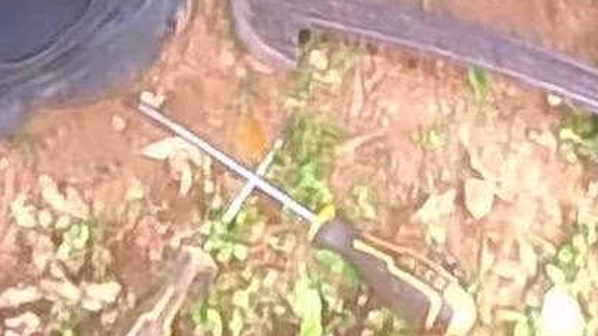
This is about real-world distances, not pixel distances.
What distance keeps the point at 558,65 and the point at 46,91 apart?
0.315 m

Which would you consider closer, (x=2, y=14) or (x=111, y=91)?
(x=2, y=14)

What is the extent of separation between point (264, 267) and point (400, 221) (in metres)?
0.086

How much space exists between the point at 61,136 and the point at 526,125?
11.53 inches

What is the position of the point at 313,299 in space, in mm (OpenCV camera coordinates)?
(8, 75, 679)

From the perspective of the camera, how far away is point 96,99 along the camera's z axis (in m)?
0.760

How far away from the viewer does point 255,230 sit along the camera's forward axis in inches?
27.99

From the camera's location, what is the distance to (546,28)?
0.740 meters

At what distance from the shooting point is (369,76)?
0.743m

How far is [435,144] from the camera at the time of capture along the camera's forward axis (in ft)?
2.367

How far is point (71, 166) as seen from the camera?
29.30 inches

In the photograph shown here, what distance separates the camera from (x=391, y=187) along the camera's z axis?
28.10 inches

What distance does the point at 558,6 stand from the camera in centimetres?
74.4

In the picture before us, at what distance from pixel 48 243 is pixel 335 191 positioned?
17.6cm

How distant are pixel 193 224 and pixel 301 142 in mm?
82

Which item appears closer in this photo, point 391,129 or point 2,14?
point 2,14

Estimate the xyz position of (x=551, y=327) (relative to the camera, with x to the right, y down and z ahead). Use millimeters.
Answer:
(146, 93, 676)

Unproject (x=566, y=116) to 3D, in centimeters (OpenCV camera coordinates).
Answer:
(16.6, -3.2, 71.8)

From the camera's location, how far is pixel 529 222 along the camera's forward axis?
27.77 inches

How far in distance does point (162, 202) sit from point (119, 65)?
3.58 inches
